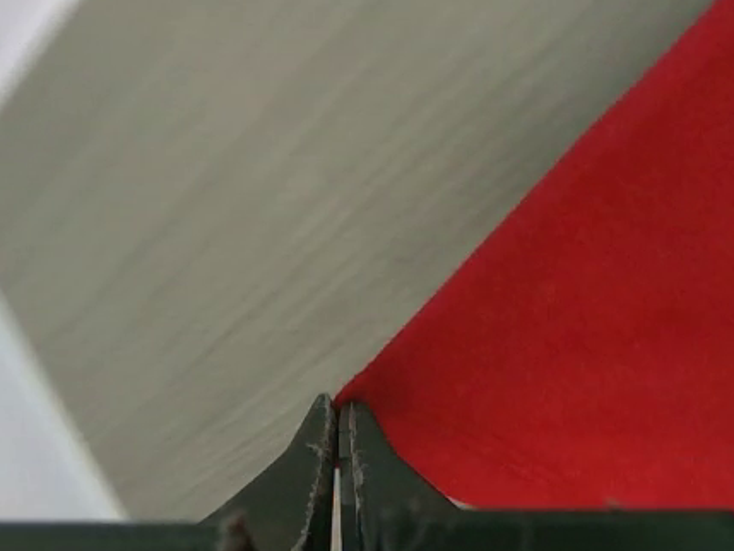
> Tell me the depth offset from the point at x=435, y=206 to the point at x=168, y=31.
2.6 in.
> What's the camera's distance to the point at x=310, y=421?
5.1 in.
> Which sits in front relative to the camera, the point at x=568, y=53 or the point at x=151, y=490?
The point at x=568, y=53.
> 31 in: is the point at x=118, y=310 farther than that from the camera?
No.
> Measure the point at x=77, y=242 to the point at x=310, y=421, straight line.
15.0 in.
